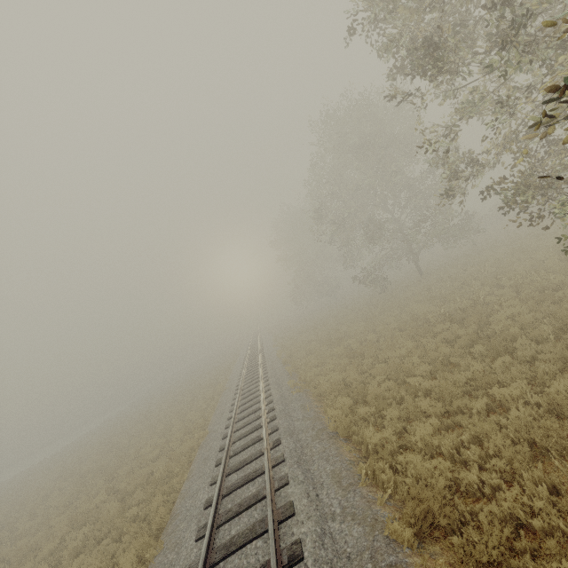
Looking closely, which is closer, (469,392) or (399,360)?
(469,392)

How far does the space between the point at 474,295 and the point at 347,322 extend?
404 inches

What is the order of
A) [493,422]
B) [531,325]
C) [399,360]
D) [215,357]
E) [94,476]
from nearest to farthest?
[493,422], [531,325], [399,360], [94,476], [215,357]

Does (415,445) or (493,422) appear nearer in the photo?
(493,422)

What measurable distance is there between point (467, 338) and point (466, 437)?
15.8ft

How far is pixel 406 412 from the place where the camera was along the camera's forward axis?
26.9 feet

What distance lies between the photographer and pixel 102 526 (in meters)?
10.7

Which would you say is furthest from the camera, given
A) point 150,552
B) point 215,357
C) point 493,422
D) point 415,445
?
point 215,357

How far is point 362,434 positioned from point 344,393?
2.88 metres

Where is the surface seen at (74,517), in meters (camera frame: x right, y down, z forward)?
(-8.86, 9.87, 11.99)

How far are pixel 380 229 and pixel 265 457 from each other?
20210 millimetres

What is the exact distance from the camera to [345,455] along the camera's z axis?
7359 mm

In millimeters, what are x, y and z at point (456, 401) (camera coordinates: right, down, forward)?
(4390, 2991, 7223)

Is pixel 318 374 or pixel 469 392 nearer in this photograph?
pixel 469 392

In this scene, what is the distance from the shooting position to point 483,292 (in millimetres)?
13727

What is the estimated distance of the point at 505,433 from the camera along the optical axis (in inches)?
226

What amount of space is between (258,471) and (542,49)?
39.9 ft

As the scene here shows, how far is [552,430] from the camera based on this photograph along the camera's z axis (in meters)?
5.09

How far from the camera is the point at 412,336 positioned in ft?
44.0

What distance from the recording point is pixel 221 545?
239 inches

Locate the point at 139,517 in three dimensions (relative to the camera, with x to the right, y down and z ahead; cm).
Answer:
(-507, 823, 999)
